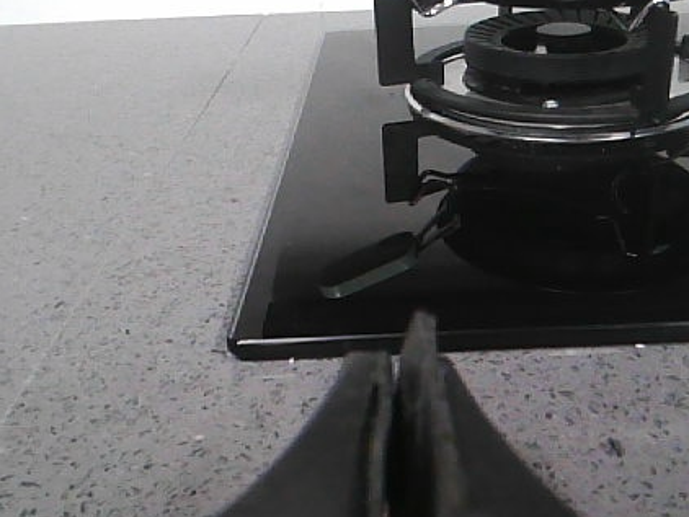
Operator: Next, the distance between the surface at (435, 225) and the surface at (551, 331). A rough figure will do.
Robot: Measured in 3D, the distance from the surface at (435, 225) to the surface at (551, 331) is 8 centimetres.
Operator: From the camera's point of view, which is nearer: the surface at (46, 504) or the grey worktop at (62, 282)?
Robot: In the comparison between the surface at (46, 504) and the grey worktop at (62, 282), the closer to the camera is the surface at (46, 504).
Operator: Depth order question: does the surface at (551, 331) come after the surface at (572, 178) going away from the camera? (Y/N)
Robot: N
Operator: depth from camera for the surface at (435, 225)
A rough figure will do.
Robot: The surface at (435, 225) lies at roughly 31 centimetres from the camera.
